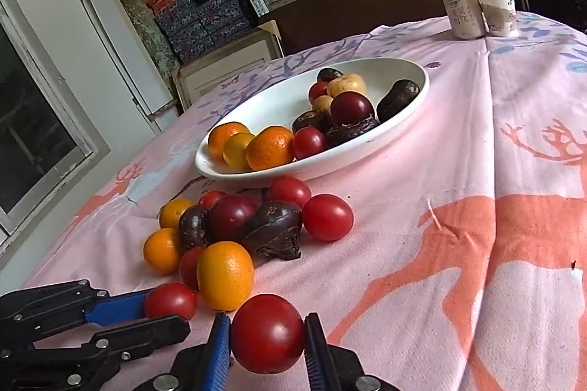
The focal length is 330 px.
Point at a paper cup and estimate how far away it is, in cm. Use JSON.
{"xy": [499, 15], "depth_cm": 32.1}
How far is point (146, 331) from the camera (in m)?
0.161
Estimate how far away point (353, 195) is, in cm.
22.9
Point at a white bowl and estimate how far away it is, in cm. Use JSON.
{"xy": [279, 105], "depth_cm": 40.5}
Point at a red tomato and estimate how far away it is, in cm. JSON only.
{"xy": [267, 329], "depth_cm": 11.2}
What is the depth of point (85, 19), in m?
1.165
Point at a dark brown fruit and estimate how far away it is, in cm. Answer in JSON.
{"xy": [404, 91], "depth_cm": 22.6}
